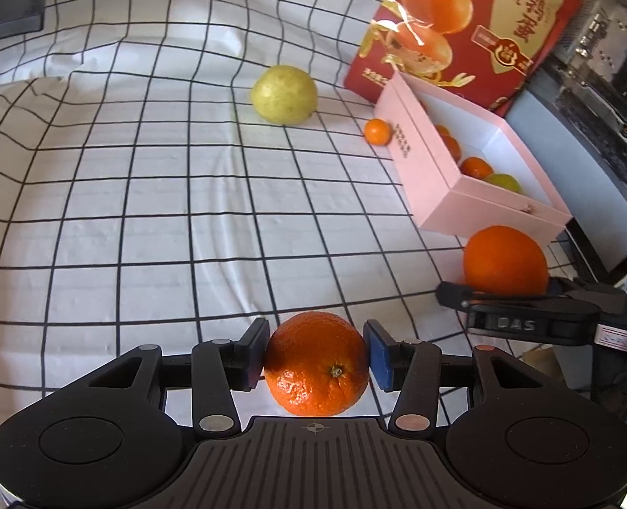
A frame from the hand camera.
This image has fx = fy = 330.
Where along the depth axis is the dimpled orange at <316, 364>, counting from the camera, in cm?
11.7 cm
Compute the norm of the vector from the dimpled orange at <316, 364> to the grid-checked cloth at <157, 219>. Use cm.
15.4 cm
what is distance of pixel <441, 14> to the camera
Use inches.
11.9 in
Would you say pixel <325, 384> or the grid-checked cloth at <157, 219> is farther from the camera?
The grid-checked cloth at <157, 219>
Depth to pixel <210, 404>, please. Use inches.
2.6 in
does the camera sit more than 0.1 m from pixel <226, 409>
No
